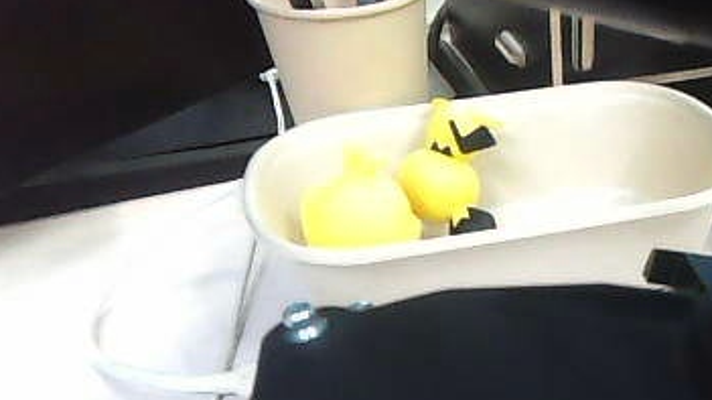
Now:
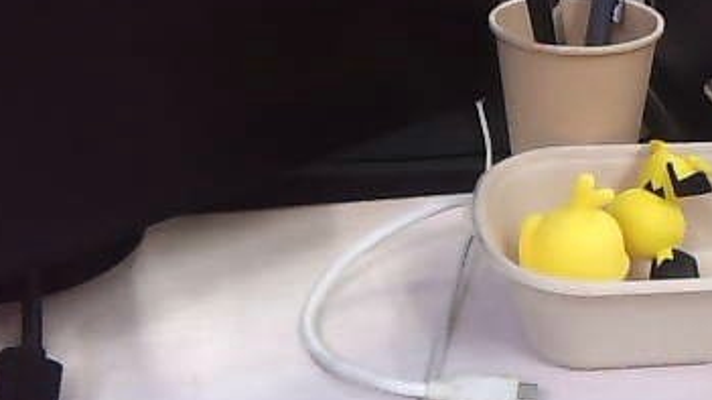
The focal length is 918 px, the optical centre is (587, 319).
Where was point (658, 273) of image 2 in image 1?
[454, 232]
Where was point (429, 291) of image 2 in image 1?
[217, 282]
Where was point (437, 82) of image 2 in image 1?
[201, 62]
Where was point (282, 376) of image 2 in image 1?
[60, 391]
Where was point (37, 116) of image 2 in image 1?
out of view
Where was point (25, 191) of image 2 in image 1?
out of view
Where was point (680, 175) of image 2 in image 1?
[463, 132]
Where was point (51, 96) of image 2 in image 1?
out of view
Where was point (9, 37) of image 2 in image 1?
out of view
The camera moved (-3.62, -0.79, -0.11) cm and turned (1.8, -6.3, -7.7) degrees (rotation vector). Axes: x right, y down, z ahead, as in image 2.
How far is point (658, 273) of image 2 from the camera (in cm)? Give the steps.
Same point in image 1: (454, 232)
Lens distortion: small
With the camera's turn undone = (454, 232) rotated by (-1.8, 6.3, 7.7) degrees = (567, 252)
Disparity in x = 567 - 658 = -91 px
Pixels from centre = 567 - 587 = -20 px
Depth = (focal length * move right - pixels from centre * move ahead) / disparity = (918 * (-3.62) - (-20) * (-0.11)) / (-91) = (-3323.16 - 2.2) / (-91) = -3325.36 / (-91) = 36.5 cm
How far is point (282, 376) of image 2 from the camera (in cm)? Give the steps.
Same point in image 1: (60, 391)
Lens distortion: small
With the camera's turn undone = (60, 391) rotated by (-1.8, 6.3, 7.7) degrees = (179, 354)
Disparity in x = 179 - 282 = -103 px
Pixels from centre = 179 - 587 = -408 px
Depth = (focal length * move right - pixels from centre * move ahead) / disparity = (918 * (-3.62) - (-408) * (-0.11)) / (-103) = (-3323.16 - 44.88) / (-103) = -3368.04 / (-103) = 32.7 cm
